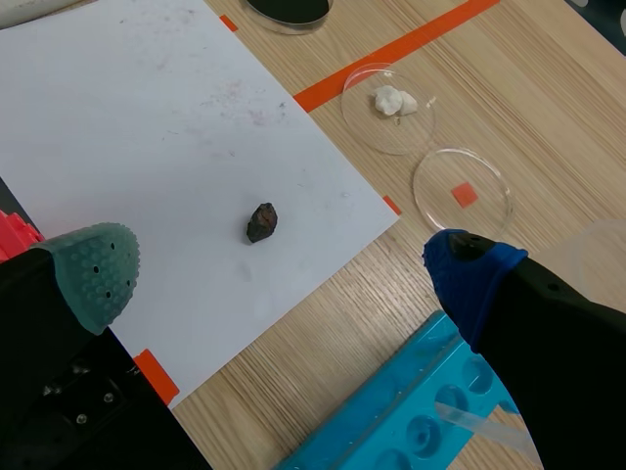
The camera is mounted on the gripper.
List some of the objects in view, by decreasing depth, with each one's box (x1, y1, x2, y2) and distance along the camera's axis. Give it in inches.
clear plastic container: [243, 0, 334, 35], 14.0 in
clear plastic container: [531, 220, 626, 312], 13.5 in
white chunk: [399, 91, 418, 116], 13.5 in
clear petri dish: [341, 64, 435, 155], 13.4 in
clear petri dish: [413, 148, 514, 240], 13.2 in
white chunk: [374, 85, 403, 117], 13.2 in
white paper sheet: [0, 0, 397, 405], 11.6 in
dark brown rock: [246, 203, 278, 243], 10.4 in
pink plastic object: [0, 211, 44, 262], 8.5 in

